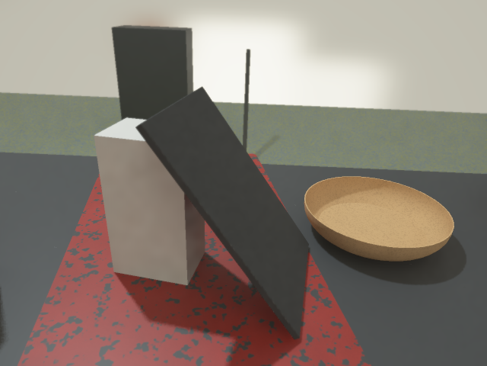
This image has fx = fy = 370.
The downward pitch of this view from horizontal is 26 degrees.
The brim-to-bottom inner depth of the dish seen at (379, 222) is 2.5 centimetres.
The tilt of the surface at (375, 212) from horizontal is 0 degrees.
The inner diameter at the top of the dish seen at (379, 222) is 13.3 centimetres.
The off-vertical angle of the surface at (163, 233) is 0 degrees.
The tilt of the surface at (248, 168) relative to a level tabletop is 53 degrees.
